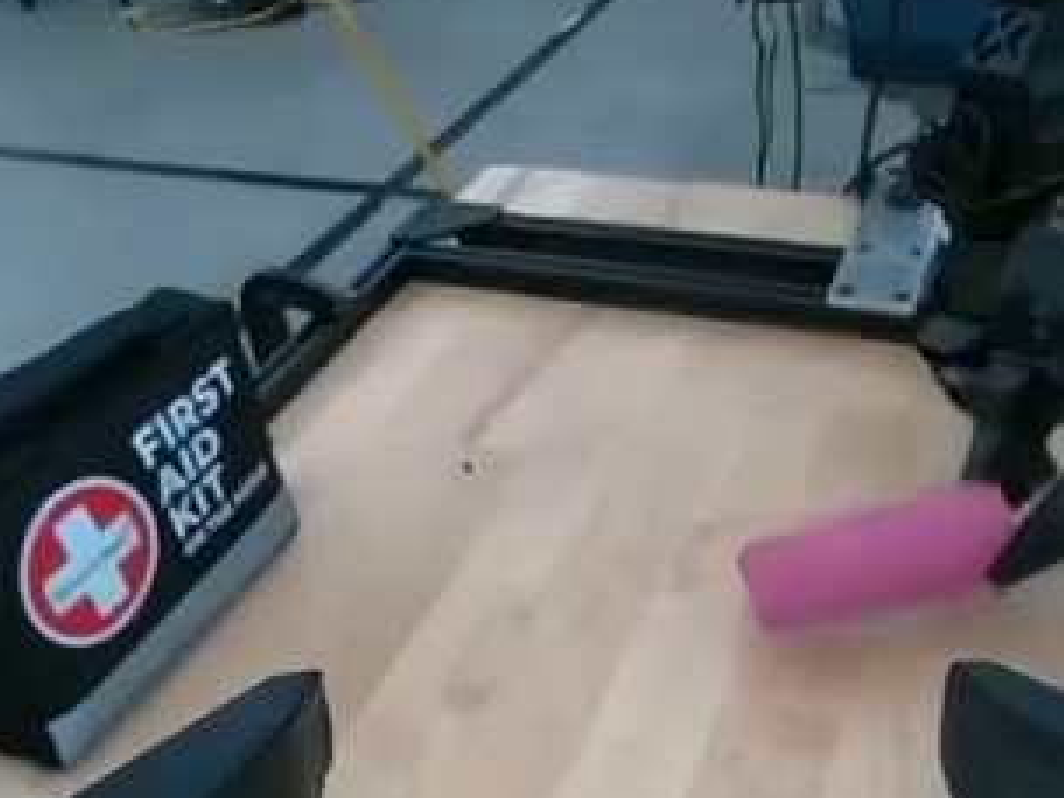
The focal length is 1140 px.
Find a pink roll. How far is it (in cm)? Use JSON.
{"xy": [894, 558], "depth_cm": 45.4}
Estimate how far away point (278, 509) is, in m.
0.550
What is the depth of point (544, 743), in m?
0.459
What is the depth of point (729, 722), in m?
0.457
